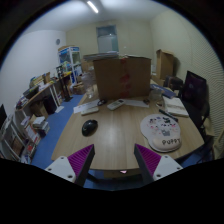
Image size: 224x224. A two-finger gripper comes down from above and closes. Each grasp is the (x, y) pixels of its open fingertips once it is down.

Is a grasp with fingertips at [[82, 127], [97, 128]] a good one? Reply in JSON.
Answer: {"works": true}

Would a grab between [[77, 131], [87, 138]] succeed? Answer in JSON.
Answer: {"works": false, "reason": "slips"}

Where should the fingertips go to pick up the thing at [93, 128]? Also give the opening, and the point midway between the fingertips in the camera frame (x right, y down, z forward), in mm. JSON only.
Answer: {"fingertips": [[81, 126], [92, 132]], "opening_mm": 86, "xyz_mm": [-131, 93, 434]}

